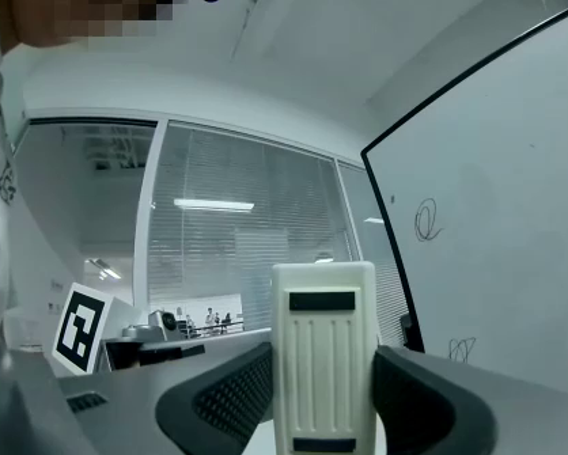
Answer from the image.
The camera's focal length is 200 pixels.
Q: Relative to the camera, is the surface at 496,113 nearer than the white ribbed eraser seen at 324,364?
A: No.
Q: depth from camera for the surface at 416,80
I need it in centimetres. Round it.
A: 196 cm.
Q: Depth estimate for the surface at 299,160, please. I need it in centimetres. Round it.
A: 153 cm.
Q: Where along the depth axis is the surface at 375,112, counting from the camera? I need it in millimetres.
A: 2514 mm.
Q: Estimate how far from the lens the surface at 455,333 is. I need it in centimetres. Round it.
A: 33 cm.
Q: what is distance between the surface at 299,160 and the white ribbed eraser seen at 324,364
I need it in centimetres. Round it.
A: 156 cm.
